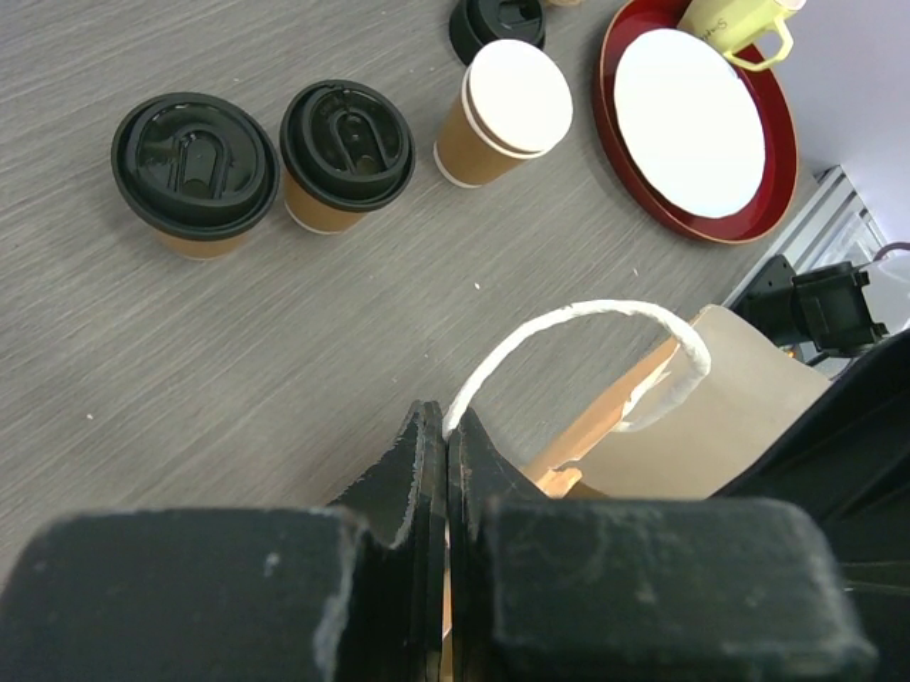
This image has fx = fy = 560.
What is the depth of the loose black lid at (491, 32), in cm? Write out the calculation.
Actual size ≈ 9.1 cm
Endpoints: (448, 32), (545, 32)
Size in pixels = 545 - 448 = 97 px
Depth = focal length * actual size / size in pixels = 560 * 9.1 / 97 = 52.5 cm
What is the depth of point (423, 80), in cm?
50.5
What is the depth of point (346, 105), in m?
0.36
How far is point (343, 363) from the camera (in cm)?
43.5
